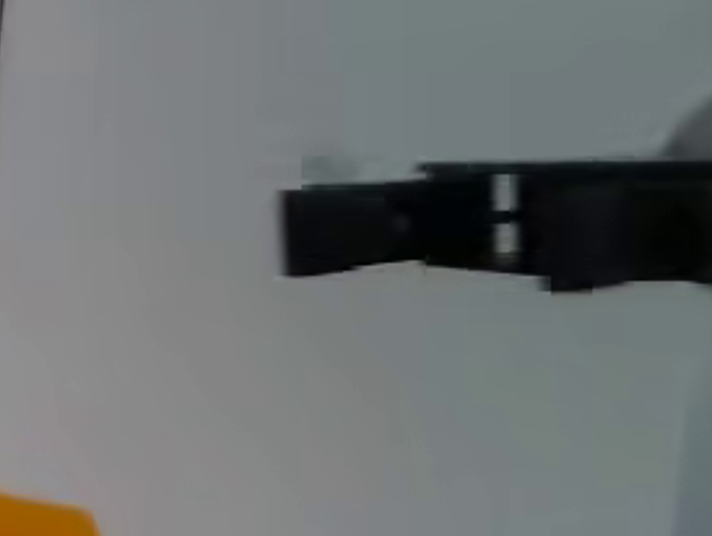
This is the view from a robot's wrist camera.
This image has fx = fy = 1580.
Input: Estimate depth: the surface at (250,217).
Options: 86.9 cm | 60.9 cm
Output: 86.9 cm
Input: Quick one: depth of the surface at (679,55)?
Options: 85.0 cm | 255.6 cm | 147.4 cm | 49.0 cm
Output: 85.0 cm
Input: what is distance between the surface at (133,29) and the surface at (66,147)
Options: 7.5 cm | 16.0 cm
Output: 7.5 cm
Input: How much distance separates the camera from the surface at (133,29)?
Options: 136.8 cm | 87.9 cm
Output: 87.9 cm
Input: Range to the surface at (66,147)?
Options: 36.6 cm | 56.9 cm | 88.4 cm
Output: 88.4 cm
